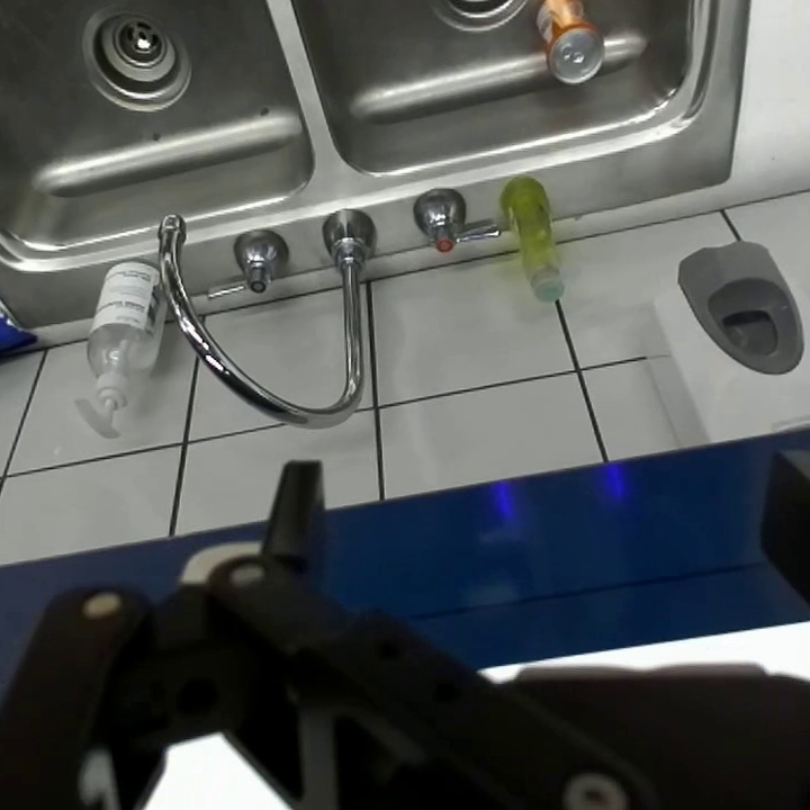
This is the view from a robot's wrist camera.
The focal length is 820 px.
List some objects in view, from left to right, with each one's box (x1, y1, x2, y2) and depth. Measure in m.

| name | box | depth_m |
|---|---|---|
| white soap dispenser | [75, 261, 165, 439] | 0.850 |
| chrome faucet | [159, 209, 376, 429] | 0.892 |
| chrome faucet | [413, 188, 502, 253] | 0.878 |
| green bottle | [501, 176, 565, 303] | 0.866 |

